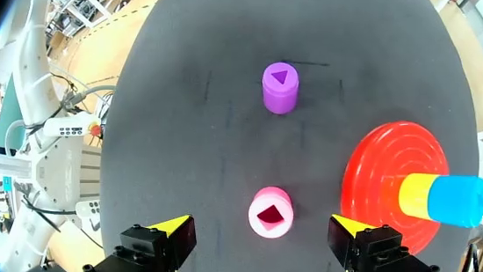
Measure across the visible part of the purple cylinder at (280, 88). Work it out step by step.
Actual size ≈ 3.1 cm
Opposite edges: (263, 88), (299, 88)
Size in pixels = 299 - 263 = 36 px
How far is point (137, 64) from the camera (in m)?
0.226
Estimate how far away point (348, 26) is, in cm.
20.6
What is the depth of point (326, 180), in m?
0.192
